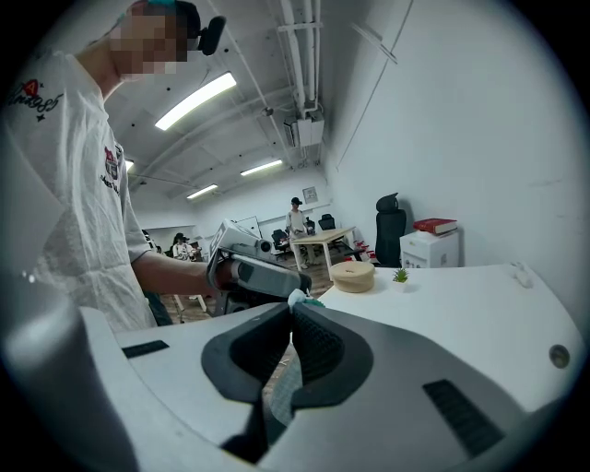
If you stretched a string from pixel column 354, row 152 straight to pixel column 383, row 212, how long would it be? Give it in meters.
=> 1.27 m
Which is further off, pixel column 383, row 212 or pixel column 354, row 152?
=> pixel column 354, row 152
At what distance from the camera does pixel column 172, row 199 appear? Give it in meters.
=> 4.41 m
Distance between pixel column 172, row 199 and pixel column 335, row 109 please
Give it in meters.
=> 6.11 m
What's the distance to pixel column 241, row 258 from the camera position? Give it in meters.
=> 0.16 m
